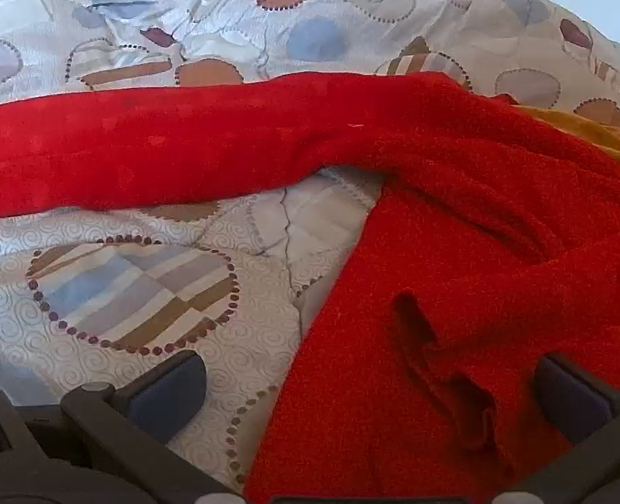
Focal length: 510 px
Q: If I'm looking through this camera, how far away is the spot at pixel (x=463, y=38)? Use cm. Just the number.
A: 38.7
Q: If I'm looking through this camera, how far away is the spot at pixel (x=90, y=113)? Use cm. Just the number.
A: 24.5
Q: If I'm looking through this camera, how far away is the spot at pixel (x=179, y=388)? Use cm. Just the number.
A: 12.1
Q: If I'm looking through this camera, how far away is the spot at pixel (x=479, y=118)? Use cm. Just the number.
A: 26.3
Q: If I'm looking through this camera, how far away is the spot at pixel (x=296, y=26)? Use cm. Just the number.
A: 36.9
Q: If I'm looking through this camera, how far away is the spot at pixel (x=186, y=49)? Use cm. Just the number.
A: 36.4
